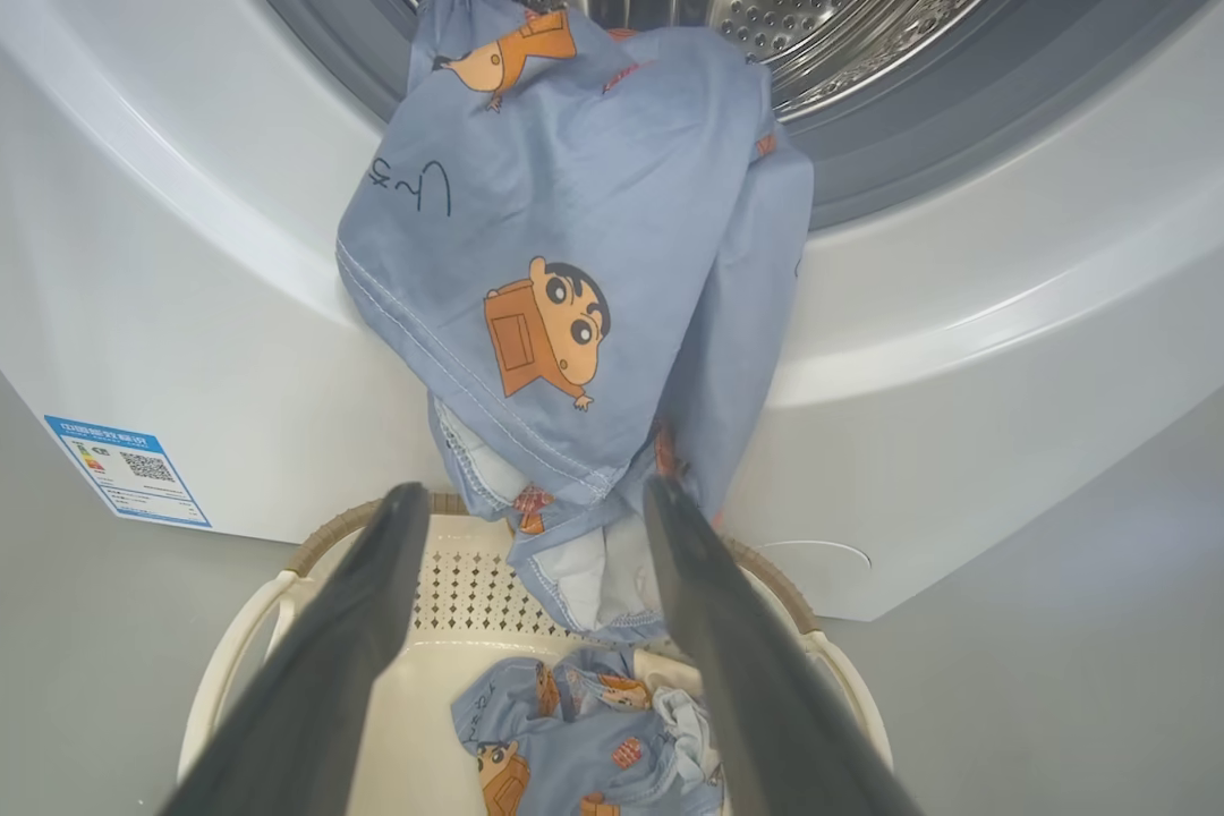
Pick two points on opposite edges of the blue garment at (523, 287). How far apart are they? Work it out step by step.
Physical span ≈ 17.3 cm
Edge pixels: (341, 222), (771, 377)
Span in the image = √((771 − 341)² + (377 − 222)²) = 457 px
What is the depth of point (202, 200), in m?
0.209
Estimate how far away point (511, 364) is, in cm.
20.3
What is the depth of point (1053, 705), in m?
0.403
